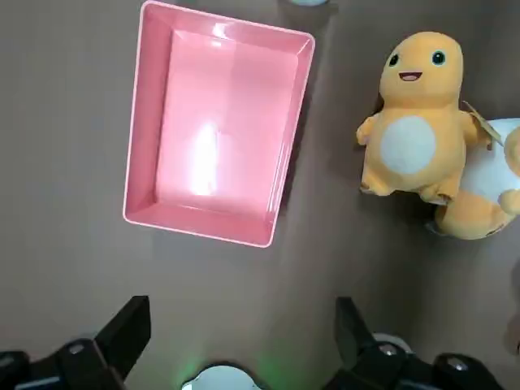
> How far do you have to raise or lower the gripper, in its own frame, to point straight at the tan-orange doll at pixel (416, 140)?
A correction of 97mm up.
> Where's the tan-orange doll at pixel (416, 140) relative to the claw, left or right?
I'd say right.
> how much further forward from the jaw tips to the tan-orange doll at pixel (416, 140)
It's 306mm.
